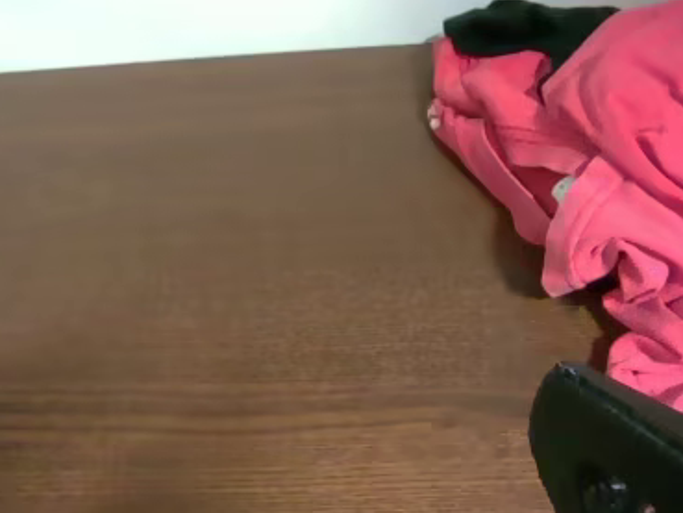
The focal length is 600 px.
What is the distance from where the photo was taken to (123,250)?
1.161 feet

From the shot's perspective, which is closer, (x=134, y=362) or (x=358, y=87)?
(x=134, y=362)

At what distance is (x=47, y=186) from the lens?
404mm

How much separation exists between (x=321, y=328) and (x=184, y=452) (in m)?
0.095

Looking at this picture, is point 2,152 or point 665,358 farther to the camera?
point 2,152

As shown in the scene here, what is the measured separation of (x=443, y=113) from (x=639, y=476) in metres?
0.410

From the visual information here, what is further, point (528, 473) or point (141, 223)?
point (141, 223)

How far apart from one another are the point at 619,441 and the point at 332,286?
0.259 meters

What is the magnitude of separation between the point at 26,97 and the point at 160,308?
31.6 centimetres

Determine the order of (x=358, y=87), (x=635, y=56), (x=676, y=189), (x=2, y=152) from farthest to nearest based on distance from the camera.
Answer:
1. (x=358, y=87)
2. (x=2, y=152)
3. (x=635, y=56)
4. (x=676, y=189)

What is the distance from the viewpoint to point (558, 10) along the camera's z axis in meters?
0.513

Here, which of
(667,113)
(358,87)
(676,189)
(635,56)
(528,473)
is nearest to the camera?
(528,473)

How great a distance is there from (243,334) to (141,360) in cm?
5.3

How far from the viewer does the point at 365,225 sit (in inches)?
15.03

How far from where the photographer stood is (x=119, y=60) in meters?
0.561

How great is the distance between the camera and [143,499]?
0.780 feet

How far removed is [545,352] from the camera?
0.310 meters

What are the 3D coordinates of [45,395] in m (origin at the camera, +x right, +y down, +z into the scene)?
(-0.142, 0.067, 0.271)

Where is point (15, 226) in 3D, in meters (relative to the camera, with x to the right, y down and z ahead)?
(-0.214, -0.019, 0.367)

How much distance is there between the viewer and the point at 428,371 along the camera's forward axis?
0.297 meters

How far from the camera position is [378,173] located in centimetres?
42.7

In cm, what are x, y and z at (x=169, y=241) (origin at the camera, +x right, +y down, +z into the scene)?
(-10.7, -0.9, 36.2)

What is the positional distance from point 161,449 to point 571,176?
0.847ft
